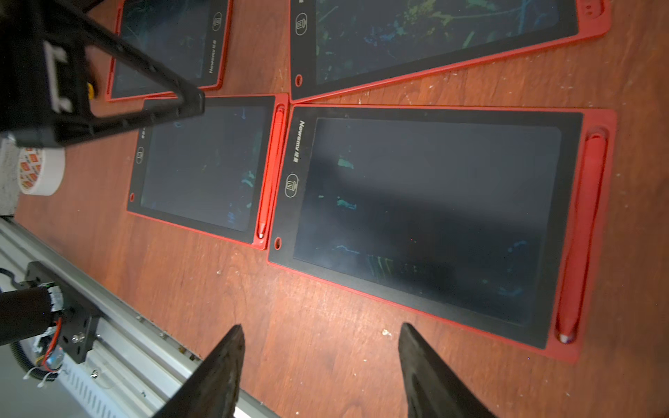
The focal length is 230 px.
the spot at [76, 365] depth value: 31.5 centimeters
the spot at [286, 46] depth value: 23.0 centimeters
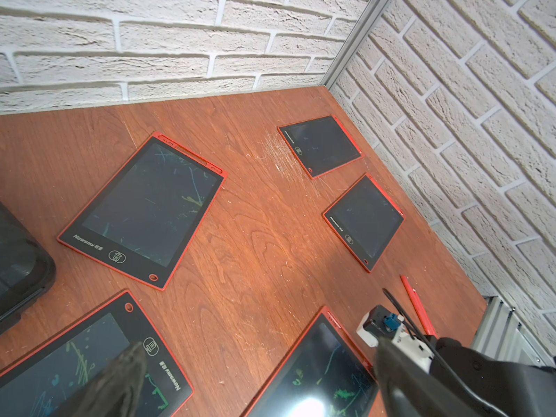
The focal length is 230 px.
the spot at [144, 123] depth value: 40.3 centimeters
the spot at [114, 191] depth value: 32.7 centimeters
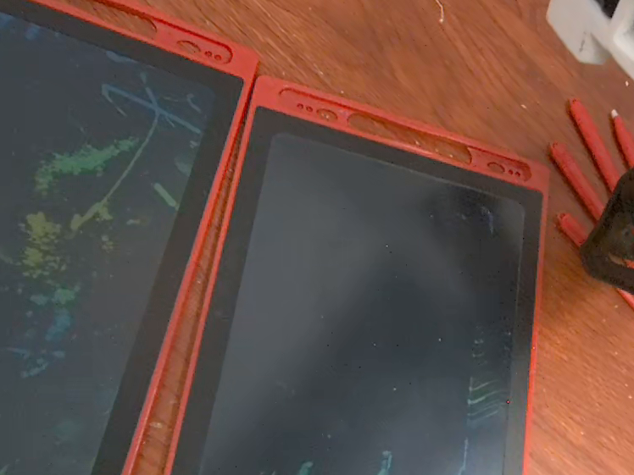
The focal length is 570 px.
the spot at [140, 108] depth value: 27.3 centimeters
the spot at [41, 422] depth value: 22.8 centimeters
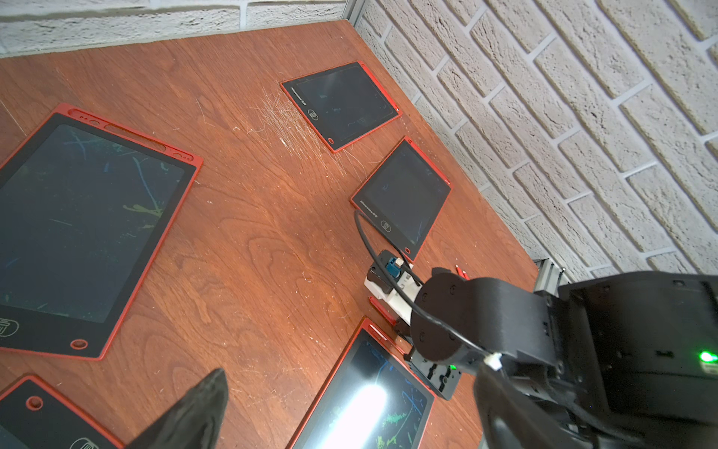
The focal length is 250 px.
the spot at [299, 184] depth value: 37.1 centimeters
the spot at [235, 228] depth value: 30.9 centimeters
